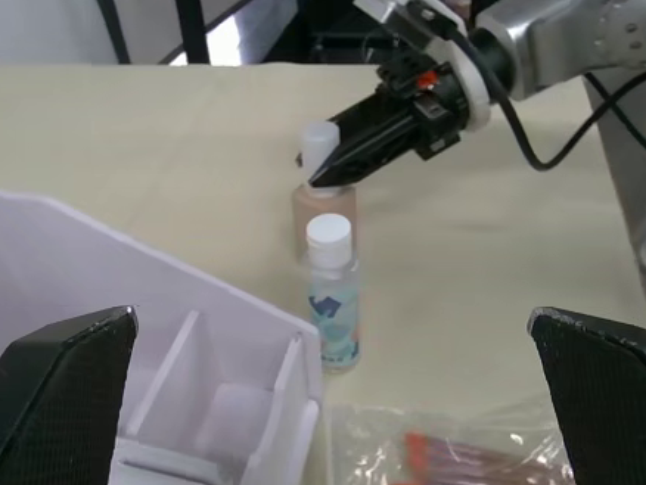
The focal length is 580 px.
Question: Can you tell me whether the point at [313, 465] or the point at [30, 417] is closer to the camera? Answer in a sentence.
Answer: Of the point at [313, 465] and the point at [30, 417], the camera is closer to the point at [30, 417].

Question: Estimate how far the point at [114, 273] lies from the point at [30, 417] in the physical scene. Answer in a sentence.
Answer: A straight line from the point at [30, 417] to the point at [114, 273] would be 244 mm long.

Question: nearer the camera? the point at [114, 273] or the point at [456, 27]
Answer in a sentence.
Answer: Looking at the point at [114, 273] and the point at [456, 27], the camera sits closer to the point at [114, 273].

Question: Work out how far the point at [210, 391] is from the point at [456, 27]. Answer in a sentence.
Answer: The distance separating the point at [210, 391] and the point at [456, 27] is roughly 255 mm.

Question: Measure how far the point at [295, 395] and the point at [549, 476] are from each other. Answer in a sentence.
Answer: The Euclidean distance from the point at [295, 395] to the point at [549, 476] measures 137 mm.

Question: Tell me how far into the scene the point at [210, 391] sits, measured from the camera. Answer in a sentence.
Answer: Along the camera's viewing axis, the point at [210, 391] is 318 mm out.

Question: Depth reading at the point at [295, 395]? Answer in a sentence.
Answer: The point at [295, 395] is at a depth of 282 mm.

